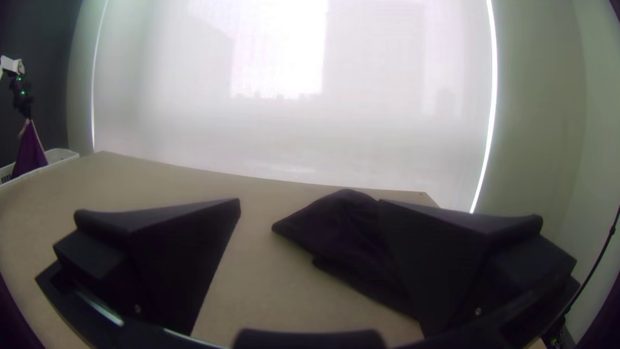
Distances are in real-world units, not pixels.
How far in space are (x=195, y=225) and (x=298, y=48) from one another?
2.098ft

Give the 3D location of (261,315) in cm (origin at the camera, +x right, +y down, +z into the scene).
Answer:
(-5.1, 17.3, 17.7)

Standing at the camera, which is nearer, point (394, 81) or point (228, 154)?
point (394, 81)

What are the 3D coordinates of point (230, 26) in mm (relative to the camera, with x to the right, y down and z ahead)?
(-264, -404, 622)

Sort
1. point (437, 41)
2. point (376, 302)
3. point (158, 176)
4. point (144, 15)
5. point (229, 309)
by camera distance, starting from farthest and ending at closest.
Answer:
point (144, 15) > point (437, 41) > point (158, 176) > point (376, 302) > point (229, 309)

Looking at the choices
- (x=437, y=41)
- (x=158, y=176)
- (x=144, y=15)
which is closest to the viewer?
(x=158, y=176)

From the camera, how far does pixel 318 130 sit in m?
0.658

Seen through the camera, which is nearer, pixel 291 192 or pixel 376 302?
pixel 376 302

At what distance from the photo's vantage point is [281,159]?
2.251ft

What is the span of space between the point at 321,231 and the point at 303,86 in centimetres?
44.8

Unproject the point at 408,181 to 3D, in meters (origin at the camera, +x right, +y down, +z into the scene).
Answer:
(0.314, 0.106, 0.659)

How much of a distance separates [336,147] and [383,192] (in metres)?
0.201

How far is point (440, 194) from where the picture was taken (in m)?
0.662

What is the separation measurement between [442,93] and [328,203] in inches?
20.25

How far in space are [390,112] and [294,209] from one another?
40.6cm

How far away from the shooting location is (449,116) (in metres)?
0.606

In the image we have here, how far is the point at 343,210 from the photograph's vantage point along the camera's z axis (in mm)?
356

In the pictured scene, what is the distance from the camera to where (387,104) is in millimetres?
621

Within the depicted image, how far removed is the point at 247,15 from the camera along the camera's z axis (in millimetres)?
609

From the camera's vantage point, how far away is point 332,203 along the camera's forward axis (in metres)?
0.378

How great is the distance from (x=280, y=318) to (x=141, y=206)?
346 mm

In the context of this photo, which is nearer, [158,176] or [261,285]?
[261,285]

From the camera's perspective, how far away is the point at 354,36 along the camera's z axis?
1.937 feet
